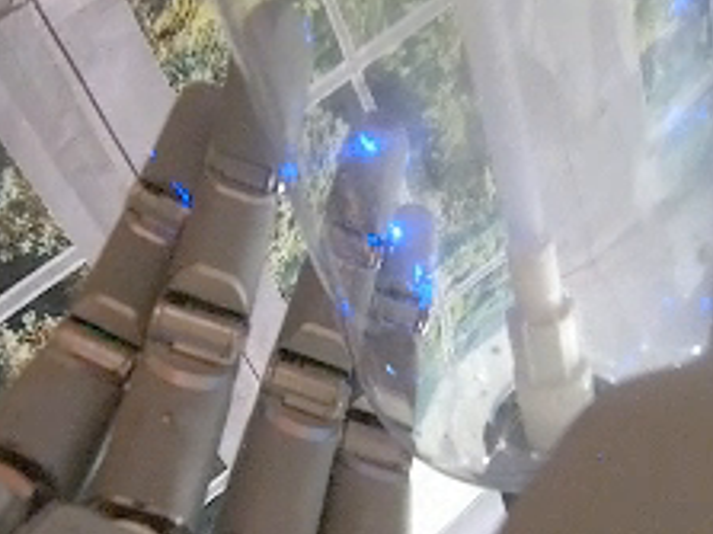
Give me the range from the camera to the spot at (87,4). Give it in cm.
I'd say 43.2 cm.
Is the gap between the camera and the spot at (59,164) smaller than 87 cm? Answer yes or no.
Yes
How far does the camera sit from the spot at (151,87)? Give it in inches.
I'd say 18.1 in.
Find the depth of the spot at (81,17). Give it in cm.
Estimated at 43.1 cm.
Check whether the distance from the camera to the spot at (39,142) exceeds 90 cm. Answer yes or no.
No
